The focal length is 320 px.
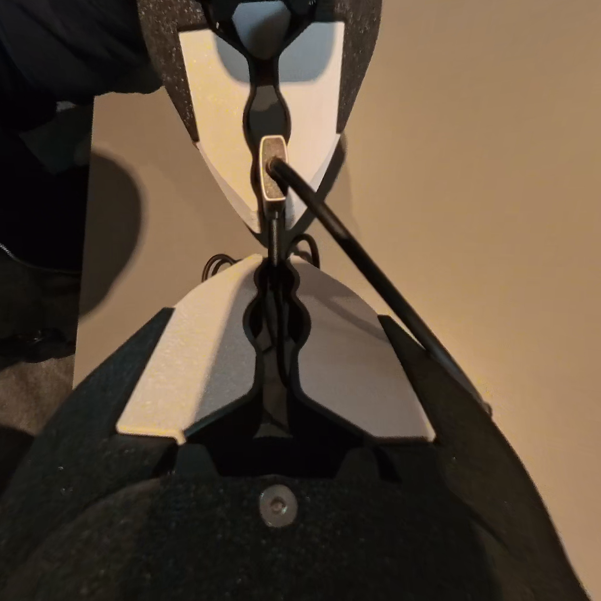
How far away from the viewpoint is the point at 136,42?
0.23 meters

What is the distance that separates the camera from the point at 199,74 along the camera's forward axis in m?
0.12

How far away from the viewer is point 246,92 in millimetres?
131

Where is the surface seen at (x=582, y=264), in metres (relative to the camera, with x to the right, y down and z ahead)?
(0.161, -0.022, 0.199)

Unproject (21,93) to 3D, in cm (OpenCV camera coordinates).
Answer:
(-25.0, -18.5, 25.8)

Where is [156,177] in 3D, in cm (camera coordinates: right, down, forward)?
(-11.8, -10.1, 24.9)

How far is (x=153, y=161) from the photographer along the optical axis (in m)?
0.25

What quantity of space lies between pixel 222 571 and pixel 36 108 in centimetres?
40.3

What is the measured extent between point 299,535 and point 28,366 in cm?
28.4

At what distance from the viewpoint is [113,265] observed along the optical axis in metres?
0.24

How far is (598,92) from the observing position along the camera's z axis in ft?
0.71

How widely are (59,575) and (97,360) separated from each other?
0.716ft

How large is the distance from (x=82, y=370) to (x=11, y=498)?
20.8cm

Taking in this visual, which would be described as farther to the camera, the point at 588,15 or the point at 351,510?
the point at 588,15

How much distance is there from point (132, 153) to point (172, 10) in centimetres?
17.2

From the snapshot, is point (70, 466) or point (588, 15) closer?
point (70, 466)

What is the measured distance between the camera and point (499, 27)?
233 mm

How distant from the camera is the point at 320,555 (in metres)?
0.05

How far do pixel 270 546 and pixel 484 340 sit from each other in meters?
0.19

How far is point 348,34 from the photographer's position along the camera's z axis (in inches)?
4.86
